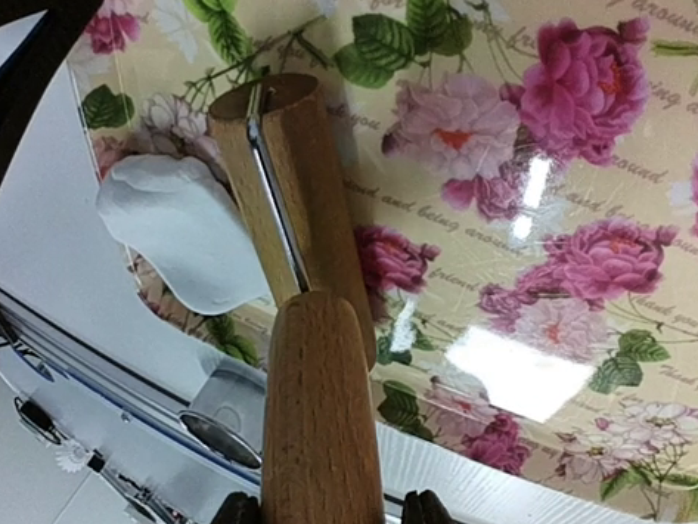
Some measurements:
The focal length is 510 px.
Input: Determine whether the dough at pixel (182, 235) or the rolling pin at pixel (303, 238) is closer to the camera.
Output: the rolling pin
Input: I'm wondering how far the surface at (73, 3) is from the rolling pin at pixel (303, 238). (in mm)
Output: 105mm
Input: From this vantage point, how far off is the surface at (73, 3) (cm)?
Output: 12.8cm
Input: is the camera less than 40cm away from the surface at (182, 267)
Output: yes
